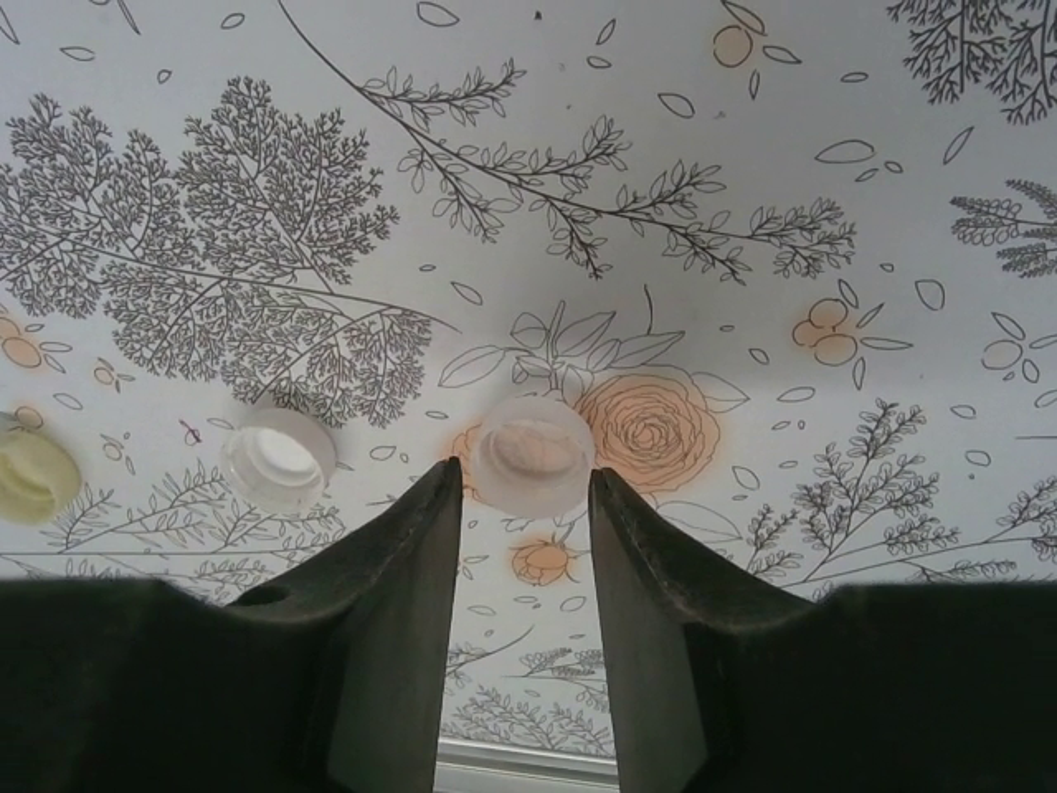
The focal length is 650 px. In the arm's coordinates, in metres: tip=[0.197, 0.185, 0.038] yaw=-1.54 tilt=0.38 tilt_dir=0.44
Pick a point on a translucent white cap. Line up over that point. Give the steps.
Translucent white cap: at (532, 455)
Going straight down, the gripper lands at: (541, 415)
Gap right in the image ≈ -0.001 m
Gap up in the image ≈ -0.011 m
Image right, in the arm's axes = (cos(yaw), sin(yaw)) = (cos(-1.54), sin(-1.54)) = (0.031, -1.000)
Image up, in the arm's axes = (-sin(yaw), cos(yaw)) = (1.000, 0.031)
Move = gap right × image right + gap up × image up = -0.001 × (0.031, -1.000) + (-0.011) × (1.000, 0.031) = (-0.011, 0.001) m
New position = tip + move = (0.197, 0.185) + (-0.011, 0.001) = (0.186, 0.186) m
Distance to move = √((-0.011)² + 0.001²) = 0.011 m
Lined up before moving (within 0.02 m)? 0.011 < 0.02, so yes
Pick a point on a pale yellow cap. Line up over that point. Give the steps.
Pale yellow cap: at (25, 471)
Going straight down, the gripper lands at: (541, 415)
Gap right in the image ≈ -0.168 m
Gap up in the image ≈ -0.035 m
Image right, in the arm's axes = (cos(yaw), sin(yaw)) = (cos(-1.54), sin(-1.54)) = (0.031, -1.000)
Image up, in the arm's axes = (-sin(yaw), cos(yaw)) = (1.000, 0.031)
Move = gap right × image right + gap up × image up = -0.168 × (0.031, -1.000) + (-0.035) × (1.000, 0.031) = (-0.040, 0.167) m
New position = tip + move = (0.197, 0.185) + (-0.040, 0.167) = (0.157, 0.352) m
Distance to move = √((-0.040)² + 0.167²) = 0.172 m
Lined up before moving (within 0.02 m)? 0.172 ≥ 0.02, so no
